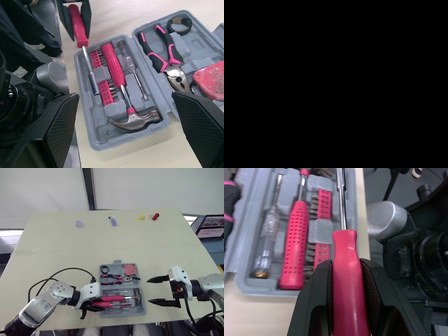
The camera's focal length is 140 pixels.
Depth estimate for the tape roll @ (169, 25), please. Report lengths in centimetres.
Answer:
27.1 cm
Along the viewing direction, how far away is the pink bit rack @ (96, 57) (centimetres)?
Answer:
27.8 cm
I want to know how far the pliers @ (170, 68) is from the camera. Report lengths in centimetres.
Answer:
22.6 cm
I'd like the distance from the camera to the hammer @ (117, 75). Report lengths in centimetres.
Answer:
24.3 cm
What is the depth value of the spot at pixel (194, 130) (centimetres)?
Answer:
7.5 cm
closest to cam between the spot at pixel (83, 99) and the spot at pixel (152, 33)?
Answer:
the spot at pixel (83, 99)
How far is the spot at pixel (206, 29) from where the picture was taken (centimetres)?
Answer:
24.0 cm
